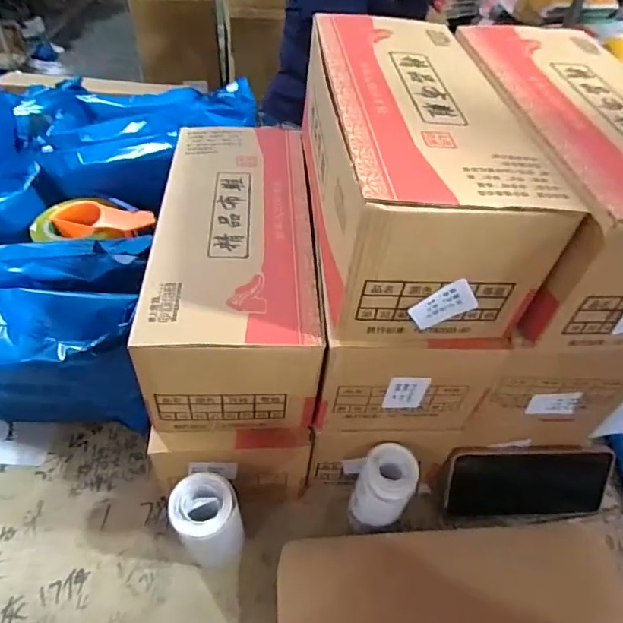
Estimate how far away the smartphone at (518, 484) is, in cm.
46.0
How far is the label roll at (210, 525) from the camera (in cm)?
39.9
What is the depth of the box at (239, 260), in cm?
44.5
